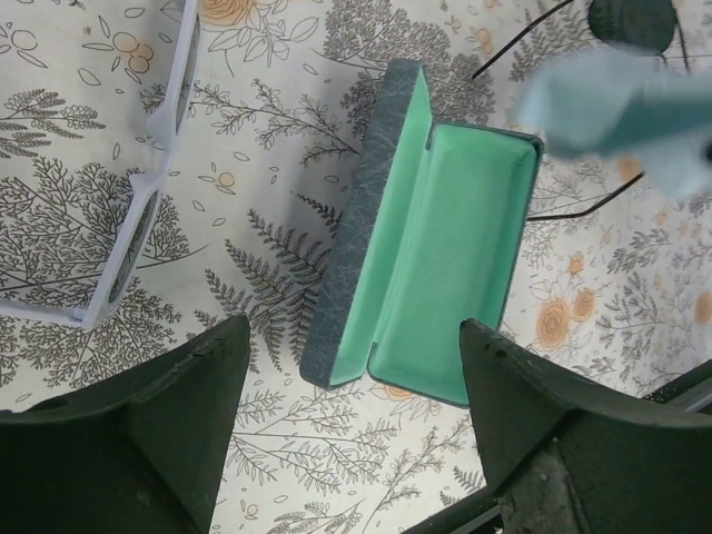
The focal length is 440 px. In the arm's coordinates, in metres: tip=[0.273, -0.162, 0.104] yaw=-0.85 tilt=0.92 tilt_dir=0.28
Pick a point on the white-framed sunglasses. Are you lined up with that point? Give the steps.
White-framed sunglasses: at (148, 187)
Where the gripper would land if it went straight down: (266, 297)
Offset right in the picture: about -0.059 m
Offset up in the picture: about 0.049 m
Picture right, in the arm's axes = (cos(yaw), sin(yaw)) = (cos(-0.85), sin(-0.85)) = (0.660, -0.751)
Picture up, in the arm's axes = (-sin(yaw), cos(yaw)) = (0.751, 0.660)
Move = offset right * picture right + offset up * picture up = -0.059 * (0.660, -0.751) + 0.049 * (0.751, 0.660) = (-0.002, 0.077) m
New position = tip + move = (0.273, -0.162) + (-0.002, 0.077) = (0.271, -0.085) m
Distance to move = sqrt((-0.002)^2 + 0.077^2) = 0.077 m
Lined up (within 0.02 m)? 0.077 >= 0.02, so no
